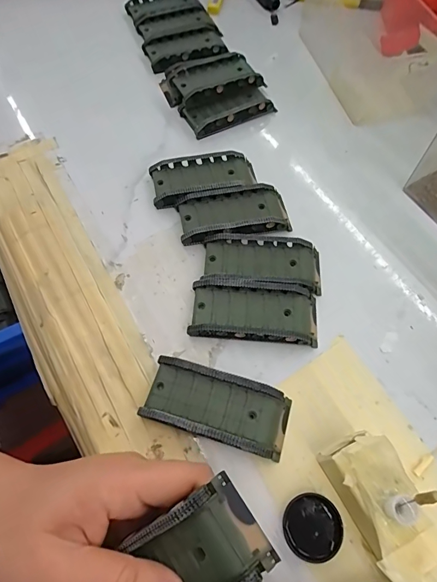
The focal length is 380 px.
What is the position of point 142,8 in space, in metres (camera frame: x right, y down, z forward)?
(-0.095, -0.352, 0.468)

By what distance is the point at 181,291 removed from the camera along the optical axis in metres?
0.307

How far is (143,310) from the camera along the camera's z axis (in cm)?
29.8

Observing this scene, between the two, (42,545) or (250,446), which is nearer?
(42,545)

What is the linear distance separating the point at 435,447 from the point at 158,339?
0.687 ft

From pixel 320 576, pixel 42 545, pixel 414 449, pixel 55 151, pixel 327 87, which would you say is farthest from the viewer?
pixel 327 87

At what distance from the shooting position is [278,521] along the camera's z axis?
235mm

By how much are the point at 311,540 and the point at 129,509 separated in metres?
0.122

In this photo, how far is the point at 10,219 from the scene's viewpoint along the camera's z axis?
323 mm

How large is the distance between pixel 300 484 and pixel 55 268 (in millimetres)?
242

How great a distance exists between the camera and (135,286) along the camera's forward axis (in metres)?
0.309

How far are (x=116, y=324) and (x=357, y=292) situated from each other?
0.651 feet

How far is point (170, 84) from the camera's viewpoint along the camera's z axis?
40.2 centimetres

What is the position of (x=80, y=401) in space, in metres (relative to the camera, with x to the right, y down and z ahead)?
(-0.096, 0.076, 0.260)

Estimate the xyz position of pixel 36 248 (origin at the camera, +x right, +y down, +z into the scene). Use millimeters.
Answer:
(-153, -35, 314)

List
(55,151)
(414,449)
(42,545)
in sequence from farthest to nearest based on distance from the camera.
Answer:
(55,151) → (414,449) → (42,545)

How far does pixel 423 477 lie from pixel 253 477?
0.371ft

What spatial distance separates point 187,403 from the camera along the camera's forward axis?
25.5 cm

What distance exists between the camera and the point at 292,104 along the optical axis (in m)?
0.416

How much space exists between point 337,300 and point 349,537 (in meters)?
0.166

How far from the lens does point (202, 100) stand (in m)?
0.385

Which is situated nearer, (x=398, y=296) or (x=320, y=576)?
(x=320, y=576)

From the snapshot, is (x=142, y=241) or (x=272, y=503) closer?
(x=272, y=503)
